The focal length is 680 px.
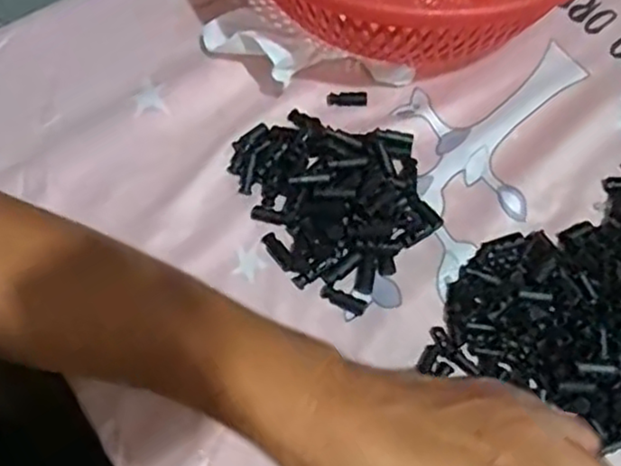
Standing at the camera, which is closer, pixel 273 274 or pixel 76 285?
pixel 76 285

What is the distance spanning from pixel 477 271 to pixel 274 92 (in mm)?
178

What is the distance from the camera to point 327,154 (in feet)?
1.325

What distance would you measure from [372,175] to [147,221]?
138 mm

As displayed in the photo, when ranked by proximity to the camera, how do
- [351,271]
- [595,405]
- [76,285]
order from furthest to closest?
1. [351,271]
2. [595,405]
3. [76,285]

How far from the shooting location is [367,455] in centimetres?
25.3

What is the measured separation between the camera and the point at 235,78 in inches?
17.84

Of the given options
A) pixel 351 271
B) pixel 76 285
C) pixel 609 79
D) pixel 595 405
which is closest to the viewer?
pixel 76 285

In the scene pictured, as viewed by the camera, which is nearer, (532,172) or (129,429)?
(129,429)

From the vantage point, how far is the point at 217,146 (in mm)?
430

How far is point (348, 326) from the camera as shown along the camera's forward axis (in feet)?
1.231

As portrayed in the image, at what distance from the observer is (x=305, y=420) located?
0.847ft

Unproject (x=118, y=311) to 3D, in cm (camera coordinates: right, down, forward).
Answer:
(-8.3, 3.4, 29.1)

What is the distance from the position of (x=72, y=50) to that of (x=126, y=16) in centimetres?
4.5

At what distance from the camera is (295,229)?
39.9 cm

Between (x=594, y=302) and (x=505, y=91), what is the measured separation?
158mm

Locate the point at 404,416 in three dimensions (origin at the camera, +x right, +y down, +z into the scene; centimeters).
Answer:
(3.6, 7.1, 26.1)

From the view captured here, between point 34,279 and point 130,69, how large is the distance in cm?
21.5

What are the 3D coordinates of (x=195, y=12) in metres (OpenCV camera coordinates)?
(-0.083, -0.160, 0.488)

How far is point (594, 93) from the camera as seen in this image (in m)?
0.443

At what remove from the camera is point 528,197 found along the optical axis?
40.6cm

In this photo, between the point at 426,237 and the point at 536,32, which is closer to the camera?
the point at 426,237

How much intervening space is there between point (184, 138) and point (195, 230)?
0.218ft
